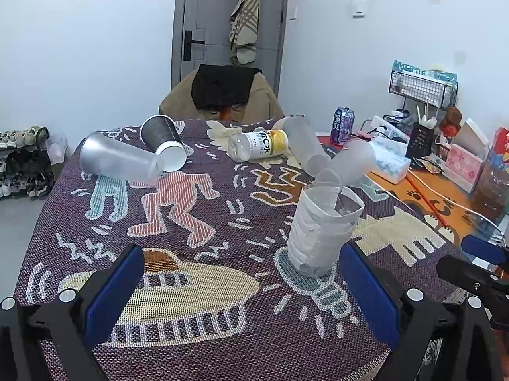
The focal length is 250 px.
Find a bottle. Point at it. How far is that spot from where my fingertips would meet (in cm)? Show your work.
Where the fingertips would meet: at (240, 239), depth ≈ 13.1 cm
Bottle: at (257, 144), depth ≈ 52.3 cm
Forward = object depth - fingertip depth = 52.3 - 13.1 = 39.2 cm
Right of the fingertips ≈ 3.5 cm
Down from the fingertips ≈ -10.3 cm
Total distance = √(forward² + right² + down²) = √(39.2² + 3.5² + (-10.3)²) = 40.7 cm
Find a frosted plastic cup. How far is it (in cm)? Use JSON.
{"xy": [104, 155], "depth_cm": 39.6}
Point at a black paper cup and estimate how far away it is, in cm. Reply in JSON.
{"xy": [160, 135], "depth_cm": 47.8}
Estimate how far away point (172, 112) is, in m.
1.139
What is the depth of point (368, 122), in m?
0.916
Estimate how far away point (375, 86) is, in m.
1.070
